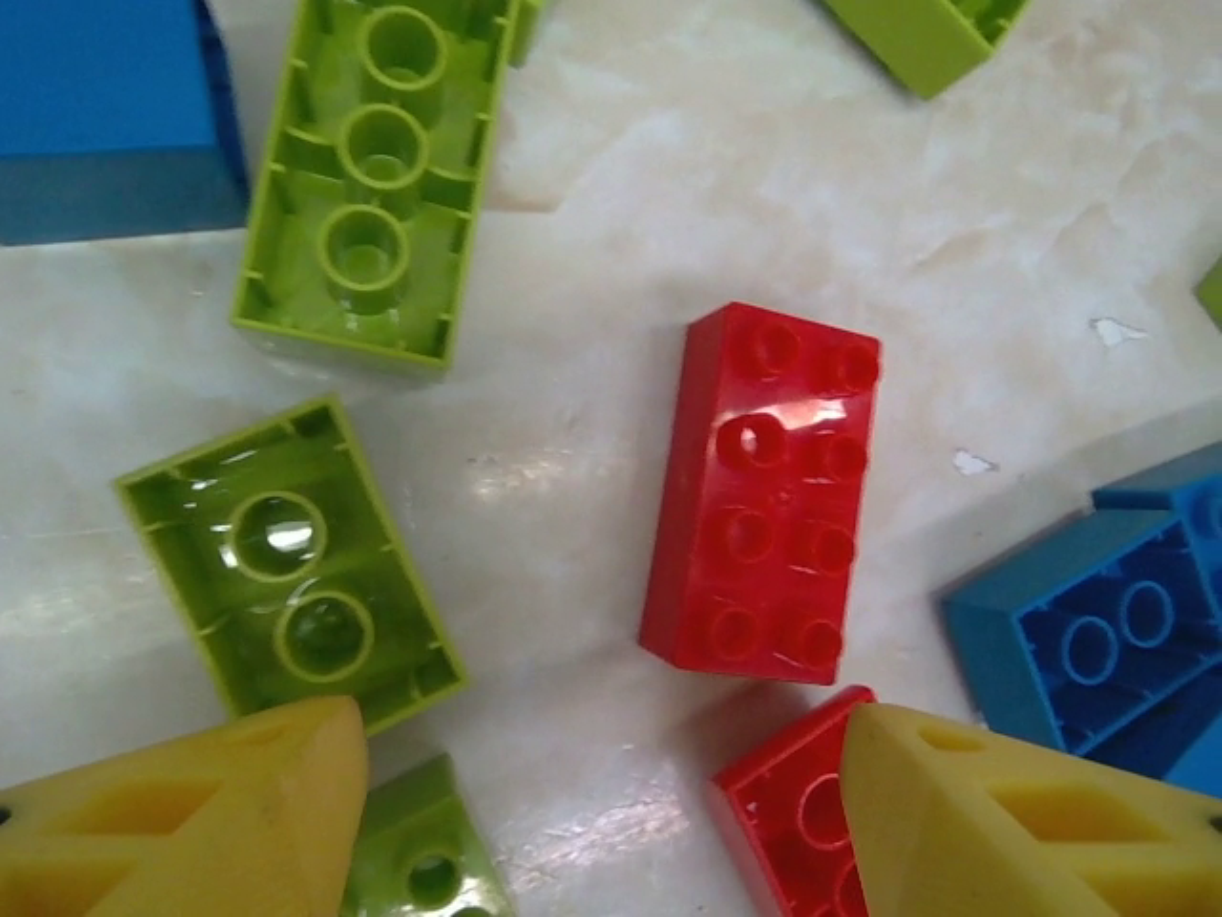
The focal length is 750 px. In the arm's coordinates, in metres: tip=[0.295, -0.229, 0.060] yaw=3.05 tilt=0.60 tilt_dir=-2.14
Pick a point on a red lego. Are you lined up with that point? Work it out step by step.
Red lego: at (766, 469)
Going straight down, the gripper lands at: (528, 669)
Gap right in the image: about 0.036 m
Gap up in the image: about 0.036 m
Image right, in the arm's axes = (cos(yaw), sin(yaw)) = (cos(3.05), sin(3.05)) = (-0.996, 0.091)
Image up, in the arm's axes = (-sin(yaw), cos(yaw)) = (-0.091, -0.996)
Move = gap right * image right + gap up * image up = 0.036 * (-0.996, 0.091) + 0.036 * (-0.091, -0.996) = (-0.039, -0.033) m
Target = tip + move = (0.295, -0.229) + (-0.039, -0.033) = (0.256, -0.262) m
Distance to move = sqrt((-0.039)^2 + (-0.033)^2) = 0.051 m
Lined up (within 0.02 m)? 0.051 >= 0.02, so no
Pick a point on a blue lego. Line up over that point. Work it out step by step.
Blue lego: at (1093, 625)
Going straight down, the gripper lands at: (528, 669)
Gap right in the image: about 0.107 m
Gap up in the image: about 0.008 m
Image right, in the arm's axes = (cos(yaw), sin(yaw)) = (cos(3.05), sin(3.05)) = (-0.996, 0.091)
Image up, in the arm's axes = (-sin(yaw), cos(yaw)) = (-0.091, -0.996)
Move = gap right * image right + gap up * image up = 0.107 * (-0.996, 0.091) + 0.008 * (-0.091, -0.996) = (-0.107, 0.002) m
Target = tip + move = (0.295, -0.229) + (-0.107, 0.002) = (0.188, -0.227) m
Distance to move = sqrt((-0.107)^2 + 0.002^2) = 0.107 m
Already lined up (within 0.02 m)? 0.107 >= 0.02, so no
